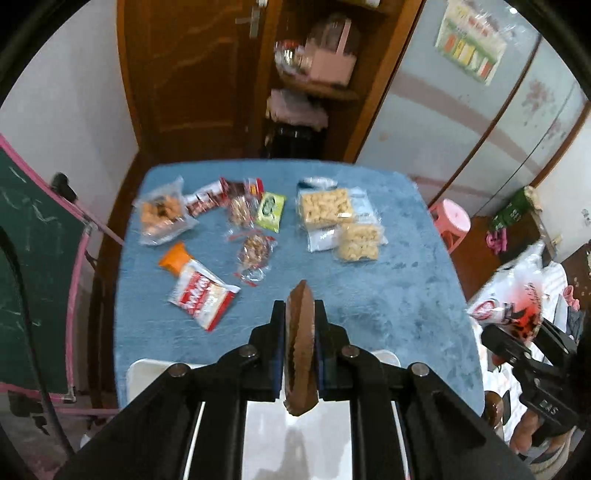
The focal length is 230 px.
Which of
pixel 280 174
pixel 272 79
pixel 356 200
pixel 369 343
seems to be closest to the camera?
pixel 369 343

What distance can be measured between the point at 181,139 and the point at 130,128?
40.1 cm

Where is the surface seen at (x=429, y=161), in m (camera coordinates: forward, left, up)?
(1.015, -0.749, 0.488)

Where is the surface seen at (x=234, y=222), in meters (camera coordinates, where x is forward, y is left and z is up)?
(0.373, 0.099, 0.047)

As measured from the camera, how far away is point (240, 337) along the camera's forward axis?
30.1 centimetres

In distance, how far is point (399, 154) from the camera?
0.97 meters

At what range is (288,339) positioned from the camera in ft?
0.33

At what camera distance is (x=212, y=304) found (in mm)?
294

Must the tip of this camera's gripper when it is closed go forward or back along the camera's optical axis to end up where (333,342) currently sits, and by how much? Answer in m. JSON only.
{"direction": "back", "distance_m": 0.041}

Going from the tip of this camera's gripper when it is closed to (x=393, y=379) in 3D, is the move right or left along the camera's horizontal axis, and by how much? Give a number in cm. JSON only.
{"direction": "right", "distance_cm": 3.7}

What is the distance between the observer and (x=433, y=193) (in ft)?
4.19

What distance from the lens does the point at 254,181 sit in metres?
0.44

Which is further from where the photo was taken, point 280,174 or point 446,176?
point 446,176

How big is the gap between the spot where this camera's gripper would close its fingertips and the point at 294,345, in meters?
0.03

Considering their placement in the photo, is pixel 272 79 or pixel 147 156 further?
pixel 147 156

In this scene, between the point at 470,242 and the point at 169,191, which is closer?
the point at 169,191

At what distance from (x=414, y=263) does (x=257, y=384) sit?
43.6cm

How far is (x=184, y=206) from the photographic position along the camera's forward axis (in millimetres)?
352

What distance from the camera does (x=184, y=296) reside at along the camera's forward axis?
29.1 cm

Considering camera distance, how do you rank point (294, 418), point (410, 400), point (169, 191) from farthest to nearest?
1. point (169, 191)
2. point (294, 418)
3. point (410, 400)

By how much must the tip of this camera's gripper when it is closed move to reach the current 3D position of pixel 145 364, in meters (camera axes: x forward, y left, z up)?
(0.061, 0.166, -0.094)

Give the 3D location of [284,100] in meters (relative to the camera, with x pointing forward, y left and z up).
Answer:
(1.017, 0.046, 0.794)

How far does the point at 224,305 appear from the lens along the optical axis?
300 millimetres

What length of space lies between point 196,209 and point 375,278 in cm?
34.8

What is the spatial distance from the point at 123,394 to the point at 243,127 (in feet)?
5.21

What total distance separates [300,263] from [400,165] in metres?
0.98

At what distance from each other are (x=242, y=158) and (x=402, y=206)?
4.165 feet
